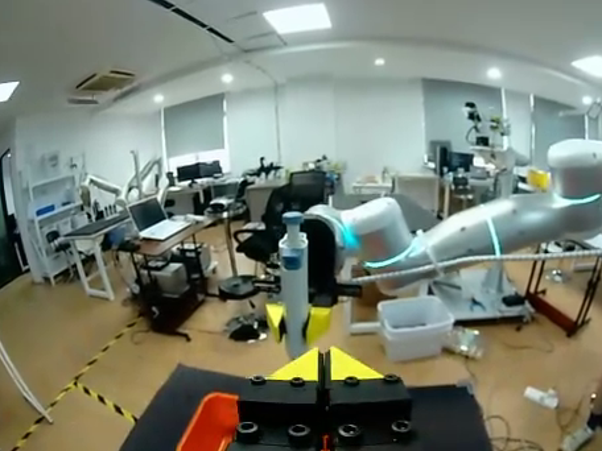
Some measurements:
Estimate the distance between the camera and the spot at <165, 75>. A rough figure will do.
3.4m
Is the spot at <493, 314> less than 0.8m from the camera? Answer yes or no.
no
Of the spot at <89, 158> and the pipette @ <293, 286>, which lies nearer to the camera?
the pipette @ <293, 286>
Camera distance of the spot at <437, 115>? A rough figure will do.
4.3m
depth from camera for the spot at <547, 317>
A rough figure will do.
1.5m
